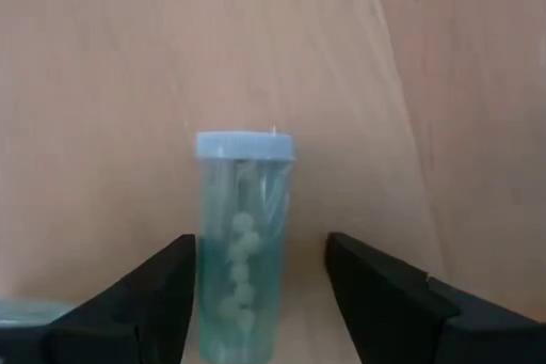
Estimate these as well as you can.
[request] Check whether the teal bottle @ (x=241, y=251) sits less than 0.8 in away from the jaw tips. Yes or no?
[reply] Yes.
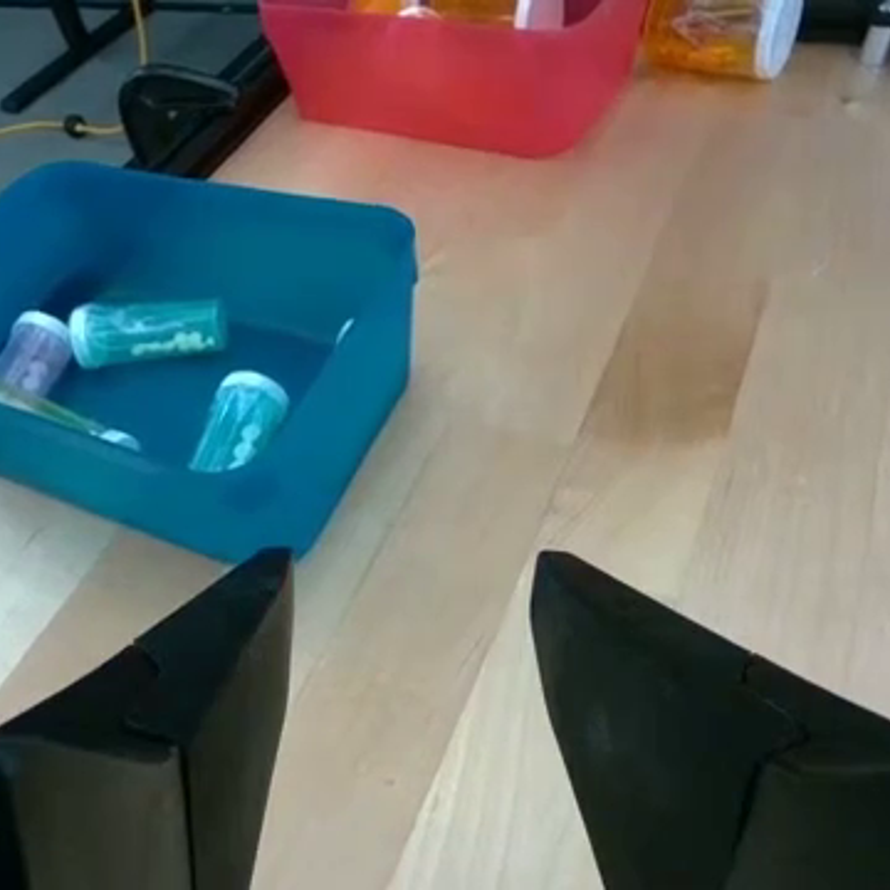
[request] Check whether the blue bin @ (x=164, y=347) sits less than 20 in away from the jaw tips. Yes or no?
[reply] Yes.
